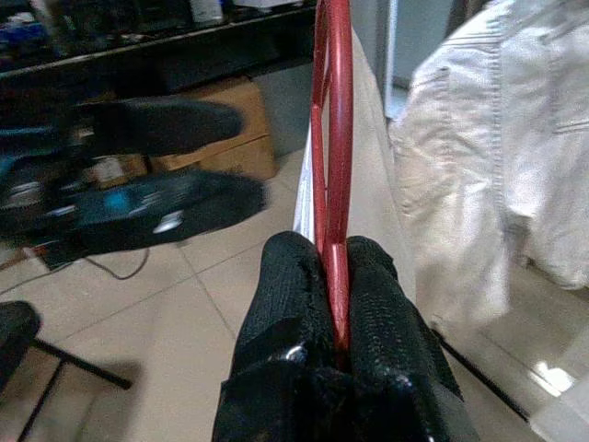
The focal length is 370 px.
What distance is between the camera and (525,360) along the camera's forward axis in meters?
0.912

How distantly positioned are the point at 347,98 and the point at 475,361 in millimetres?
1035

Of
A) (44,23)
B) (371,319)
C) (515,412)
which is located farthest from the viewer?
(44,23)

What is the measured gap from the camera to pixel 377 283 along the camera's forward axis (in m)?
0.071

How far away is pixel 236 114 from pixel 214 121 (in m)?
0.012

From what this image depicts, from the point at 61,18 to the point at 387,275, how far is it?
1615mm

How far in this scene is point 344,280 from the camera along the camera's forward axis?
72mm

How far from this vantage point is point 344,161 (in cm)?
7.0

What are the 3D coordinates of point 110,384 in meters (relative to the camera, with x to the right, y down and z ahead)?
(-0.472, 0.433, 0.973)

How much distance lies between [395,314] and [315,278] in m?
0.016

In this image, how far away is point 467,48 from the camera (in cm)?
41.3

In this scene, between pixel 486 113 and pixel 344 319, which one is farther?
pixel 486 113

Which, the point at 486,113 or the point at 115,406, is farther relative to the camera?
the point at 115,406

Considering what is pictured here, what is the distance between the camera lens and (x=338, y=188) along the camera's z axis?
0.230ft

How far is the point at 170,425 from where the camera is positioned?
0.870 m

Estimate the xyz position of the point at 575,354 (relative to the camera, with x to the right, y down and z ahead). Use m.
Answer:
(0.695, 0.334, 0.909)

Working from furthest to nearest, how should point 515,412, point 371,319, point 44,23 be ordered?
point 44,23 > point 515,412 > point 371,319

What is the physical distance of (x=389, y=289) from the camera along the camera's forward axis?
0.229 ft

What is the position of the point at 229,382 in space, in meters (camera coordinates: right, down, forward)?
(-0.010, 0.027, 0.062)

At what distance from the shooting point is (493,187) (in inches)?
17.51

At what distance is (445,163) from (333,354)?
446 mm

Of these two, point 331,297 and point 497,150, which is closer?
point 331,297

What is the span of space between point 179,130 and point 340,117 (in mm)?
125
